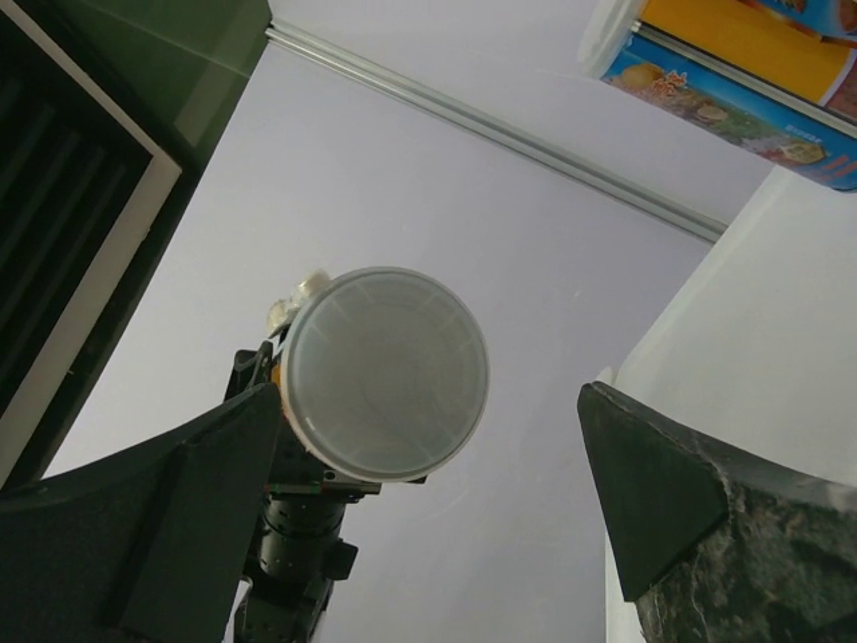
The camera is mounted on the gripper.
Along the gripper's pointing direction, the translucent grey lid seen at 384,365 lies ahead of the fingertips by 1.2 cm.
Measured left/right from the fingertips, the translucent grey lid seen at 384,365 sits 1.4 cm to the left.
